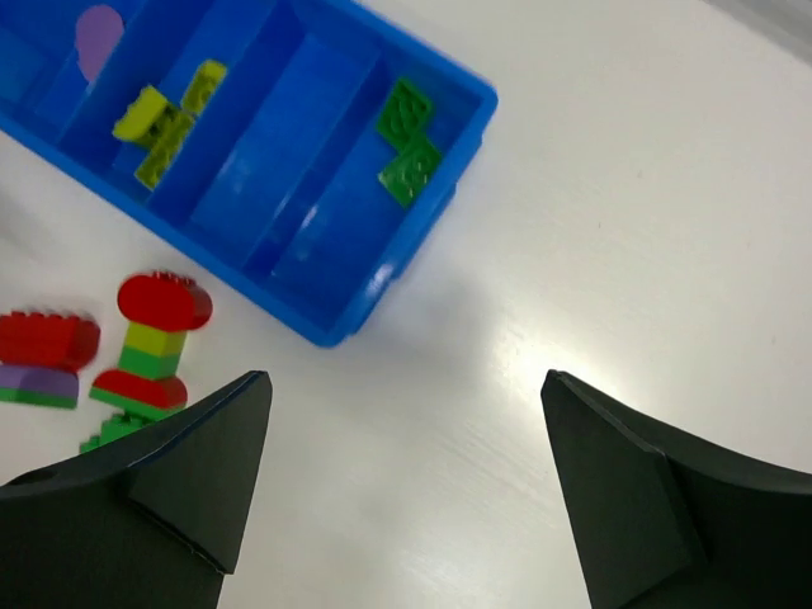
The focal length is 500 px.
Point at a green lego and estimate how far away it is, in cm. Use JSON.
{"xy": [410, 171], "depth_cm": 37.1}
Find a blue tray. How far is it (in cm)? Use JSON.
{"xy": [277, 164], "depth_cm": 40.0}
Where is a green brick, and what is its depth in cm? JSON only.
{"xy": [150, 367], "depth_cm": 38.0}
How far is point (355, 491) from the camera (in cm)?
39.9
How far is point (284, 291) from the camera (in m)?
0.380
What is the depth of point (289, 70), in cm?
39.9
